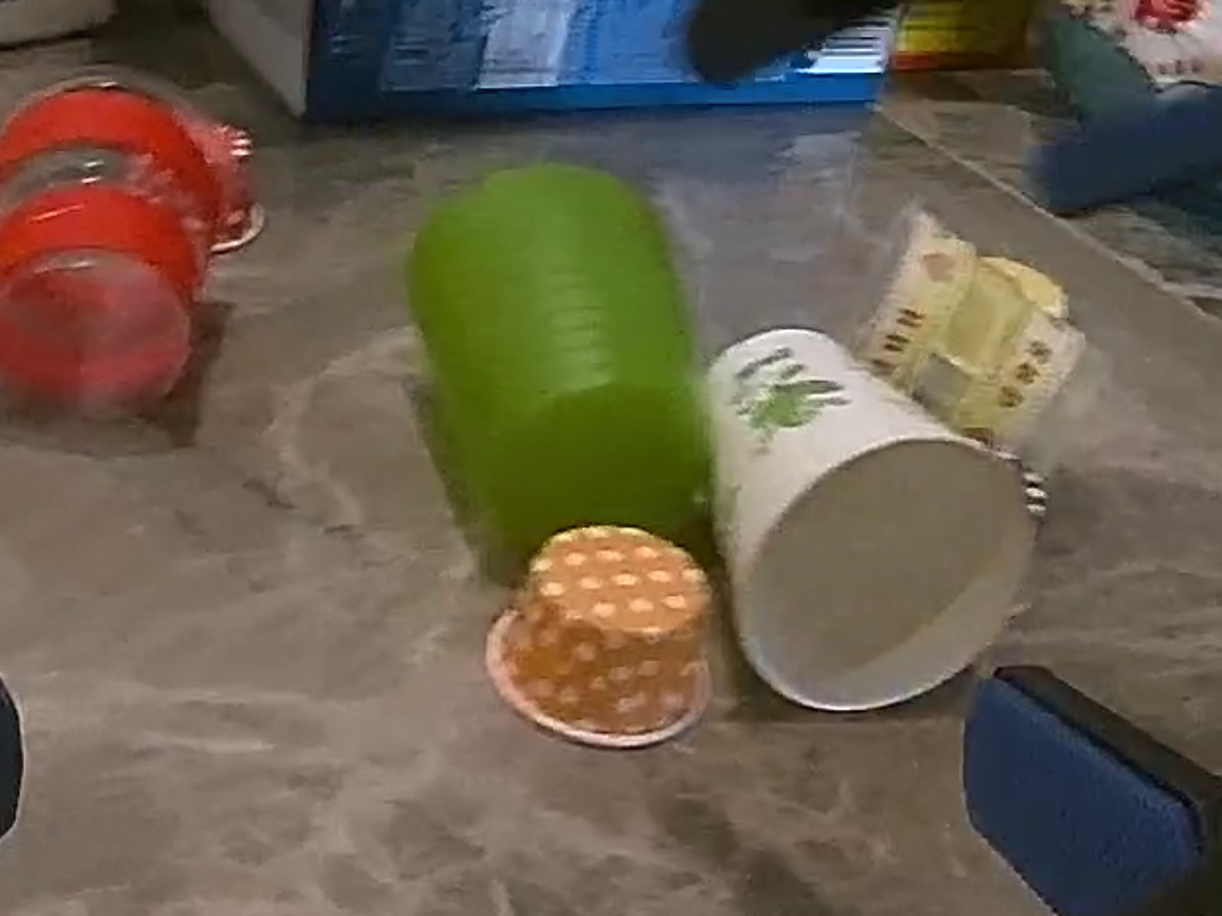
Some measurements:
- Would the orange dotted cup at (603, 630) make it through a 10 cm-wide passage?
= yes
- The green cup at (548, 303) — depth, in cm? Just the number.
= 35.1
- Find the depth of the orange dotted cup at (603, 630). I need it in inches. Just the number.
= 11.7
